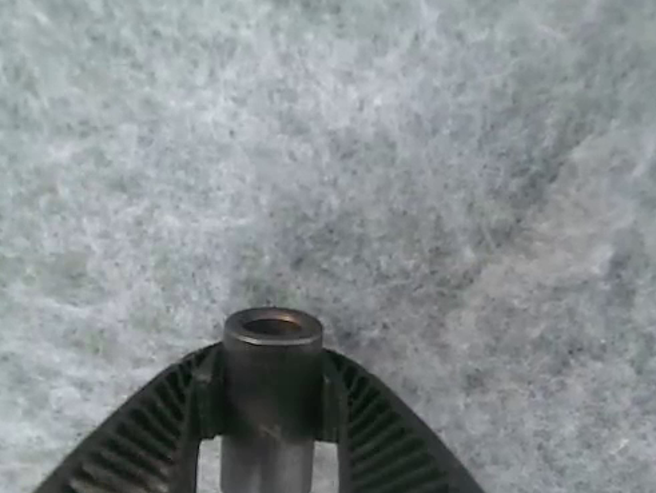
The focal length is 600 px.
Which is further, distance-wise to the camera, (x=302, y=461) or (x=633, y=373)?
(x=633, y=373)

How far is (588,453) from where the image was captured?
137 millimetres

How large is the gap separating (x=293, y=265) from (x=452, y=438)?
54 mm

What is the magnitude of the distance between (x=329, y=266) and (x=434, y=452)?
4.4cm

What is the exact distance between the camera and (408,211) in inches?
4.82

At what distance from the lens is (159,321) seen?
0.410 ft

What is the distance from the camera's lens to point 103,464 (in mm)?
88

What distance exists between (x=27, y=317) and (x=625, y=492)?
13.9cm

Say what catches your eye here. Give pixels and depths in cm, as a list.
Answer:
- black sleeve (267, 421): 10.8 cm

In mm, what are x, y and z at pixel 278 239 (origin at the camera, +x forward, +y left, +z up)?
(122, 10, 1)

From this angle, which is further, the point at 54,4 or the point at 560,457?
the point at 560,457

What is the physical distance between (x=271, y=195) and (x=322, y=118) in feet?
0.059

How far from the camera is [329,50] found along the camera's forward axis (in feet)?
0.376

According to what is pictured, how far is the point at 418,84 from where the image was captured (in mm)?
117

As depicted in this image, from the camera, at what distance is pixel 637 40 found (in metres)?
0.116

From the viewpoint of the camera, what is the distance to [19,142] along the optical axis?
0.377 feet

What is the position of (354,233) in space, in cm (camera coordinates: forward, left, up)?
(12.3, -0.5, 0.3)

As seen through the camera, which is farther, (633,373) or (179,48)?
(633,373)
